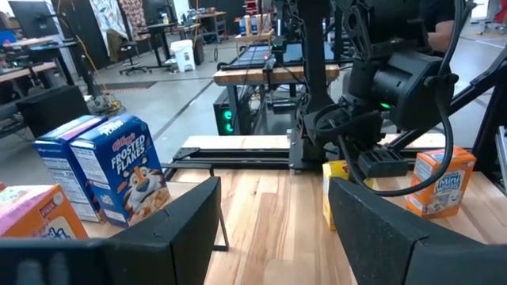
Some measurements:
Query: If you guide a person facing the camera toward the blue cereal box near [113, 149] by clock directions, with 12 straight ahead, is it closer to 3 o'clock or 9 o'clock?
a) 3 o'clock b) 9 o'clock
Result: a
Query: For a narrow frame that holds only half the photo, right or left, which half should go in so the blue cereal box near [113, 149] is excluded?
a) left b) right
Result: b
